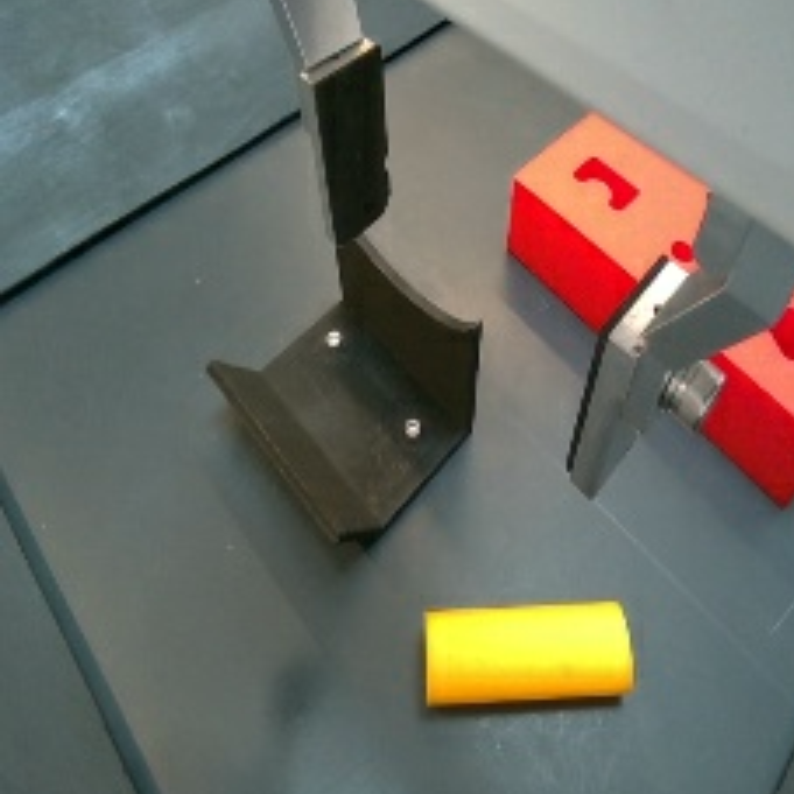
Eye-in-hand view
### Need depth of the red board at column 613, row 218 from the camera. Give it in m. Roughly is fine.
0.36 m.

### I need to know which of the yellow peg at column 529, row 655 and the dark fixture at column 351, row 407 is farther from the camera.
The dark fixture.

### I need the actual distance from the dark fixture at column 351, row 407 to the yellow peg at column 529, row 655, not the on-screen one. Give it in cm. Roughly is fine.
16 cm.

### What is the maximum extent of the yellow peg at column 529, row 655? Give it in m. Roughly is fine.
0.10 m.

